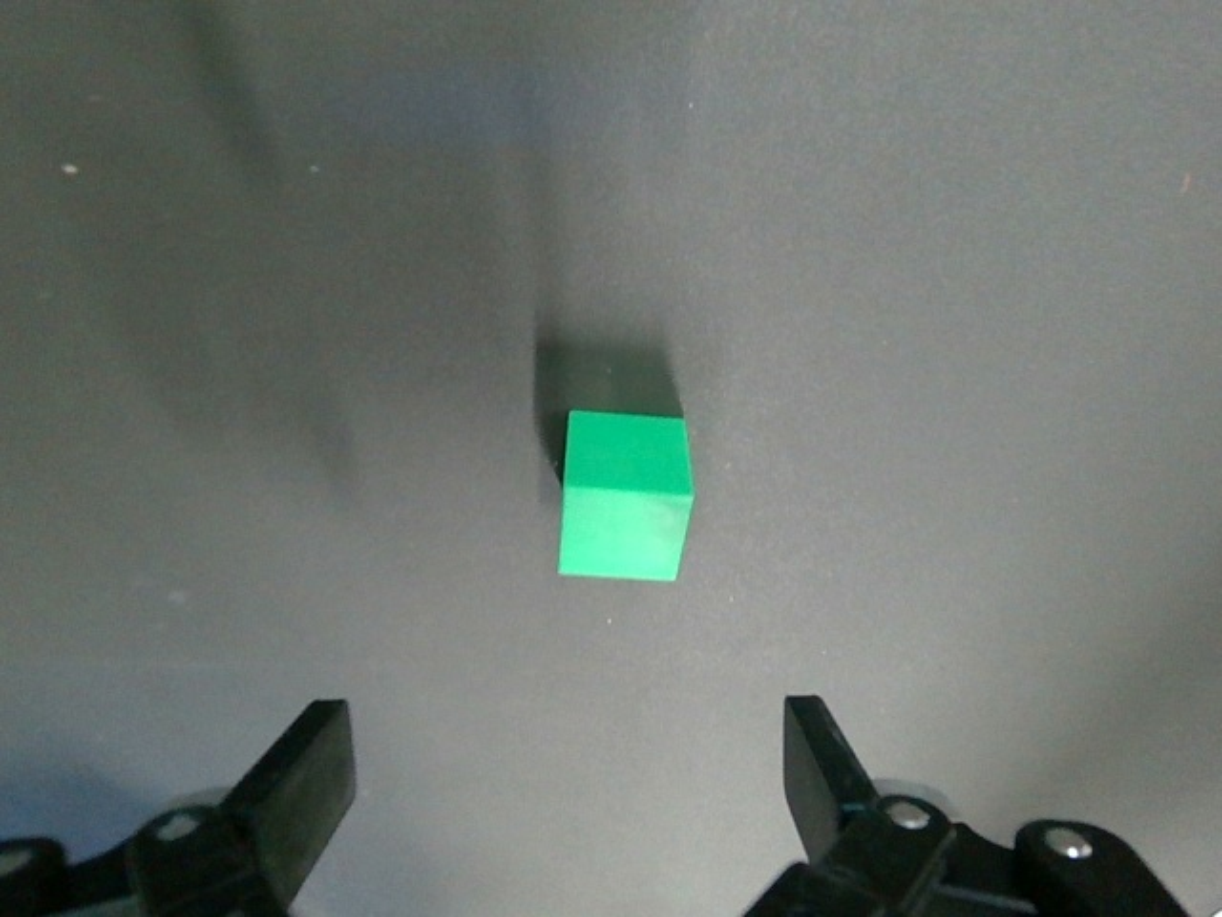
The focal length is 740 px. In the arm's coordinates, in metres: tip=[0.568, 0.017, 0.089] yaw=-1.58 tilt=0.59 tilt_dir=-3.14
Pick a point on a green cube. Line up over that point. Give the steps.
Green cube: at (631, 491)
Where the gripper would land: (577, 552)
Gap right in the image ≈ 0.016 m
Gap up in the image ≈ 0.022 m
Image right, in the arm's axes = (cos(yaw), sin(yaw)) = (cos(-1.58), sin(-1.58)) = (-0.009, -1.000)
Image up, in the arm's axes = (-sin(yaw), cos(yaw)) = (1.000, -0.009)
Move = gap right * image right + gap up * image up = 0.016 * (-0.009, -1.000) + 0.022 * (1.000, -0.009) = (0.022, -0.016) m
New position = tip + move = (0.568, 0.017) + (0.022, -0.016) = (0.590, 0.001) m
Distance to move = sqrt(0.022^2 + (-0.016)^2) = 0.027 m
Already lined up (within 0.02 m)? 0.027 >= 0.02, so no
